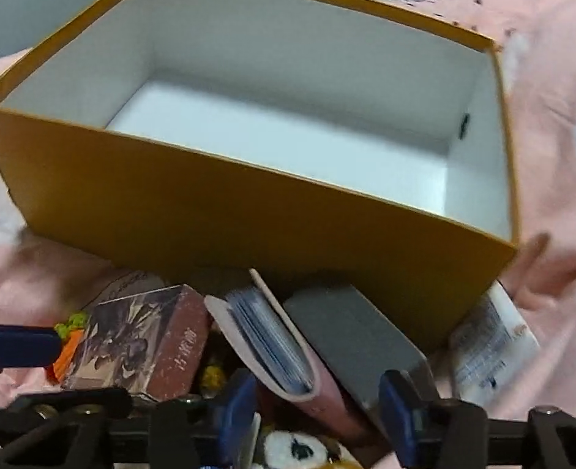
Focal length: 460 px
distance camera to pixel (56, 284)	27.9 centimeters
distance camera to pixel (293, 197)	19.8 centimeters
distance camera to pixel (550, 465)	5.8 centimeters
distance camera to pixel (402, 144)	38.9 centimeters
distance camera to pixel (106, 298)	28.8 centimeters
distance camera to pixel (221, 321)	18.8 centimeters
